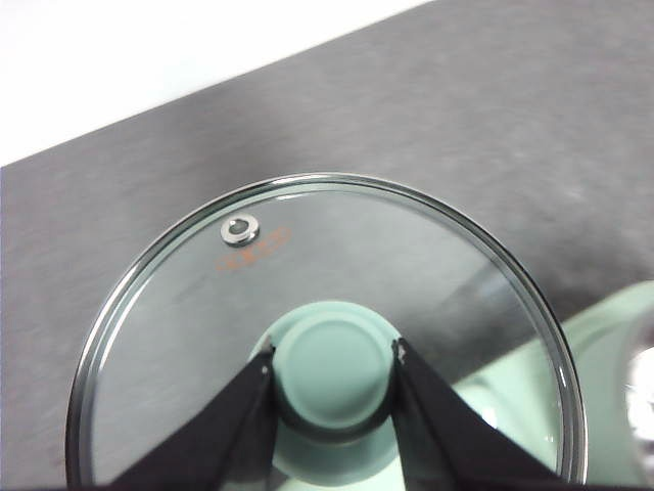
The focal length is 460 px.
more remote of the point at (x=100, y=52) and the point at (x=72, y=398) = The point at (x=100, y=52).
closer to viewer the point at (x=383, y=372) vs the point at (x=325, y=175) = The point at (x=383, y=372).
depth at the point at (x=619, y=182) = 44.4 cm.
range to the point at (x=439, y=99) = 48.5 cm.
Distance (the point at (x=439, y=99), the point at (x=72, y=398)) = 43.9 cm.
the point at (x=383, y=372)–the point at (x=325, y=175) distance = 9.2 cm.
